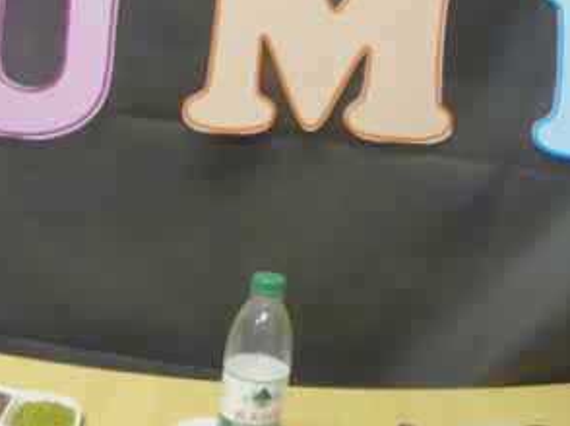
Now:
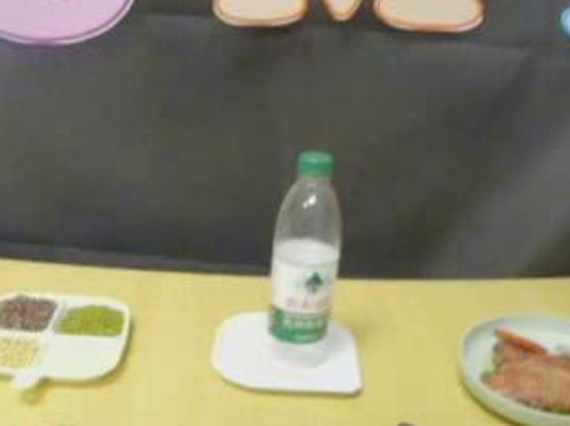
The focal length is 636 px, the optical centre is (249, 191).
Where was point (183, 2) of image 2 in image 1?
[153, 106]
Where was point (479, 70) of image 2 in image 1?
[446, 183]
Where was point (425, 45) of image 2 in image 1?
[393, 157]
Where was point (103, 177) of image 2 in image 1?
[64, 272]
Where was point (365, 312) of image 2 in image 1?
[317, 420]
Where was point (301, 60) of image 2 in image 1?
[267, 170]
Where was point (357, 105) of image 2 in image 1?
[322, 216]
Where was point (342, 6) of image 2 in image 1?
[311, 117]
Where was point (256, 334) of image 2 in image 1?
out of view
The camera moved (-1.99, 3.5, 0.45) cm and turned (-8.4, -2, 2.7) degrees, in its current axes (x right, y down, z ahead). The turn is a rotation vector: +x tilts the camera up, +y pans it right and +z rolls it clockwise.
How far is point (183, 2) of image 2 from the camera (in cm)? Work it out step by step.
Match in image 1: (153, 106)
Lens distortion: too large to triangulate
Depth ≈ 75.2 cm
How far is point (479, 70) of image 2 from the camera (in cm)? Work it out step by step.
Match in image 1: (446, 183)
Lens distortion: too large to triangulate
Depth ≈ 76.8 cm
